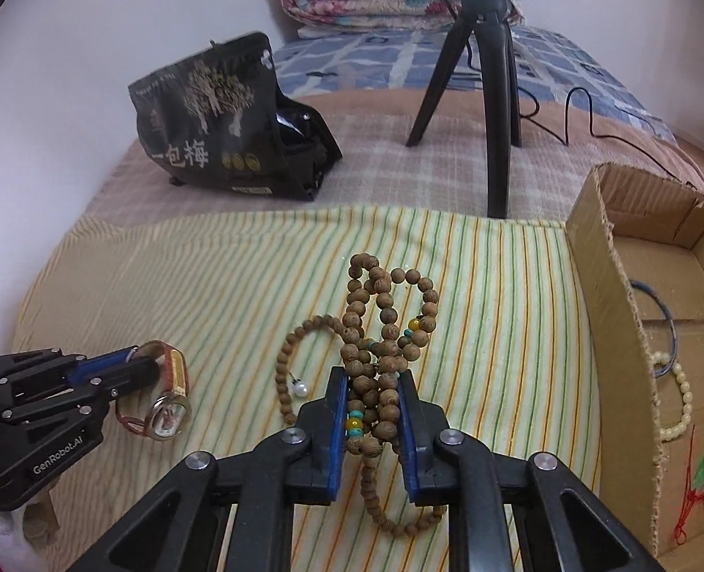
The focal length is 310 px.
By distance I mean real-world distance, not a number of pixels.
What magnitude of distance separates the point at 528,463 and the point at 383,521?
0.316 feet

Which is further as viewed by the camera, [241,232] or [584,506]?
[241,232]

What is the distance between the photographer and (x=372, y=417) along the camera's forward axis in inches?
4.30

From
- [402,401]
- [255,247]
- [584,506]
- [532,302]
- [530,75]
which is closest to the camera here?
[584,506]

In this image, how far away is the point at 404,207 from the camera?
22.6 cm

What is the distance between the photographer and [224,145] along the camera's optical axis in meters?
0.241

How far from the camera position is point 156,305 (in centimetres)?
22.4

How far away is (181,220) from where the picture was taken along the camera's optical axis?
0.275 meters

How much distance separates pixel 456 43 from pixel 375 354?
22.6 cm

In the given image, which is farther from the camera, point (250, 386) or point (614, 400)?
point (250, 386)

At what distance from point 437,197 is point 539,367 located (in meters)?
0.152

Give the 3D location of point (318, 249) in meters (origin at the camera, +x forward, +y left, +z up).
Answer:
(0.221, 0.024, 0.026)

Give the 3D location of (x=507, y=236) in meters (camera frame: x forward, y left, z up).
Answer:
(0.203, -0.111, 0.036)

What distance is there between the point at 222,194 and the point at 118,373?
20.9 centimetres

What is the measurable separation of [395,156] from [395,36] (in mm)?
678

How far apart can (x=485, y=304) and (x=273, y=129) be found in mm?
190

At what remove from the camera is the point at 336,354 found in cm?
17.7

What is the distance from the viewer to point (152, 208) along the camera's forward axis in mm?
312

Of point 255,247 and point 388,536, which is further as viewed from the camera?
point 255,247

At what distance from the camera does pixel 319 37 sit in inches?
30.19

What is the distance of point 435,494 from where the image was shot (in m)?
0.060

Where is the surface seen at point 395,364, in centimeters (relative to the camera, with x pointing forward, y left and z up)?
(10.9, -1.6, -2.8)

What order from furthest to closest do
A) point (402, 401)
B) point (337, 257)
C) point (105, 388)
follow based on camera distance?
point (337, 257)
point (105, 388)
point (402, 401)
